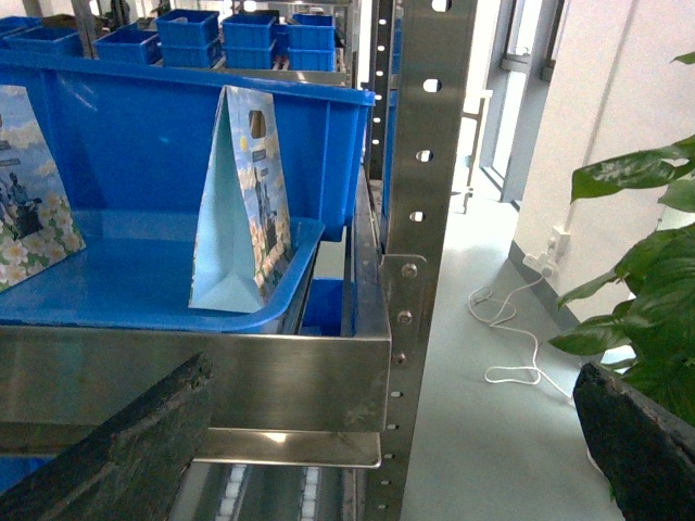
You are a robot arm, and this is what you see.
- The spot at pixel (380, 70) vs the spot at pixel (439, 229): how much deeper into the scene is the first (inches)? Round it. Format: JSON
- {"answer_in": 20}
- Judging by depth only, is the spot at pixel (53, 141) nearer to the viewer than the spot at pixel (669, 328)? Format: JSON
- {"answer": true}
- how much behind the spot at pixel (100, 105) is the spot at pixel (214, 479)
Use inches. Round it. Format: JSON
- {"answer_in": 17}
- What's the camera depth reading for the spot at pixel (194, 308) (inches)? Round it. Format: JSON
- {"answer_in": 13}
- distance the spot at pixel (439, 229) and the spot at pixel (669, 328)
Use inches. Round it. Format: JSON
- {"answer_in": 26}
